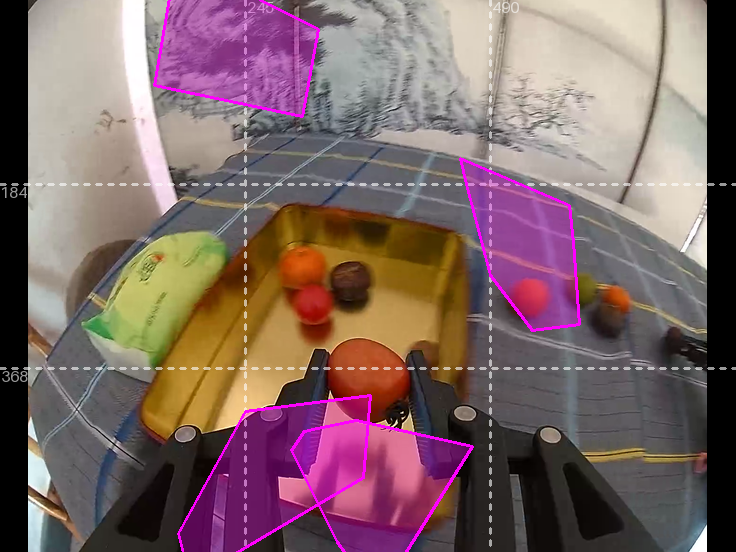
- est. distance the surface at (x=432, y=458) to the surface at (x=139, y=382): 23.5 centimetres.
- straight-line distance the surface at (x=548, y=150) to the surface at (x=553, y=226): 41.0 centimetres.
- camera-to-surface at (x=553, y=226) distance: 38.4 centimetres.
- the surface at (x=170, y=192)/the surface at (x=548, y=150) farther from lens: The surface at (x=170, y=192).
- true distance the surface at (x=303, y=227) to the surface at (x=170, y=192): 87.9 centimetres.
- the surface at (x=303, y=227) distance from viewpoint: 29.1 centimetres.
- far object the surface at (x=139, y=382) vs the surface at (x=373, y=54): The surface at (x=373, y=54).
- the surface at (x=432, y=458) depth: 6.2 centimetres.
